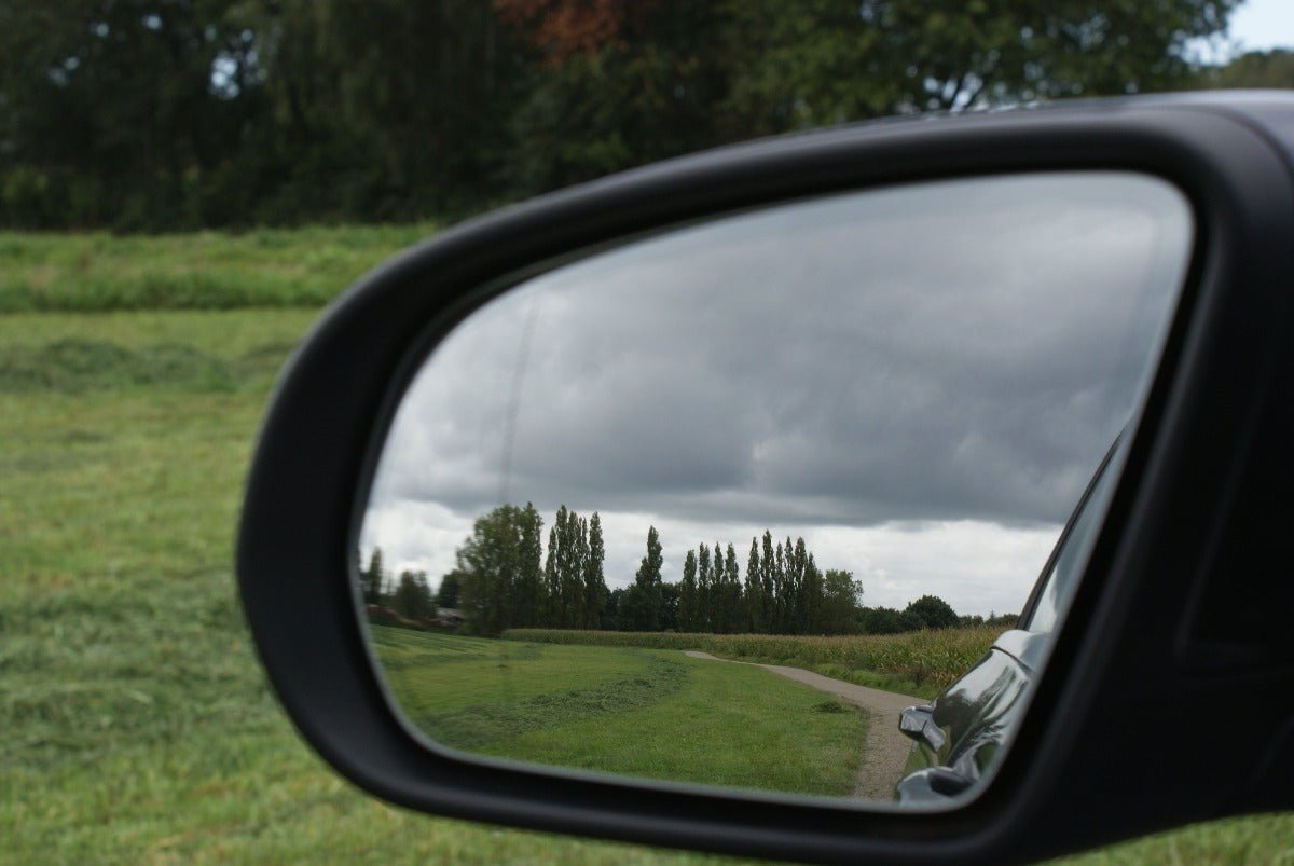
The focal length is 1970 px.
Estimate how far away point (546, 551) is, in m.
0.407
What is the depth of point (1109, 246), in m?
0.357
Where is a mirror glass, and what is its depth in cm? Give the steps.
Location: (769, 483)
Endpoints: (381, 664), (1177, 296)
Size in the image = √((1177 - 381)² + (664 - 296)²) = 877 px
True size ≈ 17.0 cm
Distance = focal length × true size / size in the image = 1970 × 17.0 / 877 = 38.2 cm
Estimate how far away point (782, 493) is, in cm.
37.9
